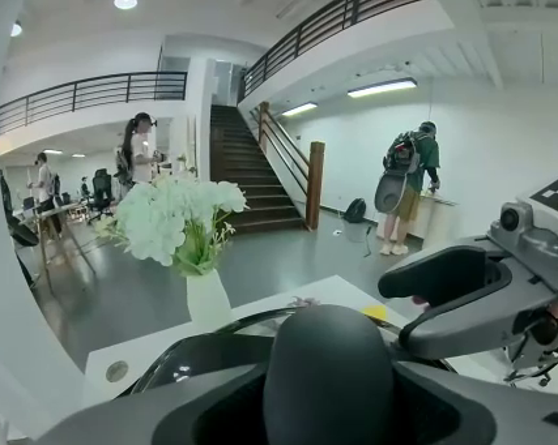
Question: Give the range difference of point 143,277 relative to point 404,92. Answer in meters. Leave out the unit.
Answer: -0.88

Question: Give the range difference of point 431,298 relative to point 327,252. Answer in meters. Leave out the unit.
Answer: -2.06

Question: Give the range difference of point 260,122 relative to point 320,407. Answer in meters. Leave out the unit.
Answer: 4.35

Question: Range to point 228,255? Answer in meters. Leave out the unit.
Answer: 2.15

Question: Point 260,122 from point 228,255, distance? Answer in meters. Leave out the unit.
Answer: 3.42

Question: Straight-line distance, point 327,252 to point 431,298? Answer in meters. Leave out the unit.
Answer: 2.12

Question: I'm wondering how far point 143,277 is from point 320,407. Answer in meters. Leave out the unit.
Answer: 2.22

